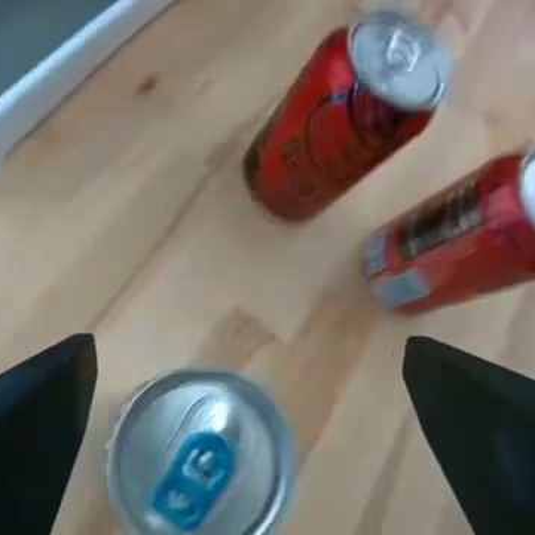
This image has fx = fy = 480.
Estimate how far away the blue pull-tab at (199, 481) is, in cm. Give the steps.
True size ≈ 1.4 cm
Opposite edges: (171, 465), (218, 493)
Apparent size = √((218 - 171)² + (493 - 465)²) = 55 px
Depth = focal length · true size / apparent size = 480 · 1.4 / 55 = 12.2 cm
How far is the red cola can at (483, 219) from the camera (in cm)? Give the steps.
True size ≈ 5.9 cm
Opposite edges: (470, 174), (503, 287)
Apparent size = √((503 - 470)² + (287 - 174)²) = 118 px
Depth = focal length · true size / apparent size = 480 · 5.9 / 118 = 24.0 cm
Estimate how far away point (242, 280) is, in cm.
29.5
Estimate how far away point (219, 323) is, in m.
0.28
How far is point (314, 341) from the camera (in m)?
0.30
